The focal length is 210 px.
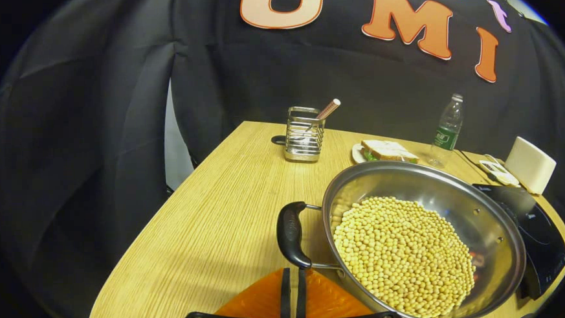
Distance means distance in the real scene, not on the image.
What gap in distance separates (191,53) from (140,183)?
0.533m

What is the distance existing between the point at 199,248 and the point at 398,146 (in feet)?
1.505

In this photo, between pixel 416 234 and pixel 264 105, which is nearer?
pixel 416 234

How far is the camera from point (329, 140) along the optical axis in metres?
0.529

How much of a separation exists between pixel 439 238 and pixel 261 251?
9.22 inches

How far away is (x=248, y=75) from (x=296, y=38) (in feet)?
0.721

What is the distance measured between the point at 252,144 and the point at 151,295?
0.395 m

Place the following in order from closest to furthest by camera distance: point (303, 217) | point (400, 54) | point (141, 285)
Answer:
point (141, 285)
point (303, 217)
point (400, 54)

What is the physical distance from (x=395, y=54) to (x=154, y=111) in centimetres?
80.2

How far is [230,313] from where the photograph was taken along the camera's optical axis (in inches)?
2.97

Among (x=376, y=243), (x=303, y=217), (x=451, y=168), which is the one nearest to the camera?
(x=376, y=243)

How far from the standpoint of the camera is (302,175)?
14.27 inches

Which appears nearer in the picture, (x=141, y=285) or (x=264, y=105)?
(x=141, y=285)

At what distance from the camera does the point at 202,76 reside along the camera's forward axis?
66.4cm

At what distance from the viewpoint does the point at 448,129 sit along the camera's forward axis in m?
0.381

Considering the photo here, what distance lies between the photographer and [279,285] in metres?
0.107

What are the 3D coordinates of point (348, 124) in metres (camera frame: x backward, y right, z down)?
(-0.686, 0.229, -0.140)

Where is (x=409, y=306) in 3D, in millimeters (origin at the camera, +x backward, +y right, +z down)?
(-118, 119, 158)

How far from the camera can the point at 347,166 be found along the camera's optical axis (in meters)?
0.410

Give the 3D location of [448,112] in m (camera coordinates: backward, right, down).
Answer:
(-0.381, 0.409, -0.139)

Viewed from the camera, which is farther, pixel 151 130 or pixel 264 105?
pixel 264 105

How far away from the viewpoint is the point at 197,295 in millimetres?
145

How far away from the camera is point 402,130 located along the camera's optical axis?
25.73 inches
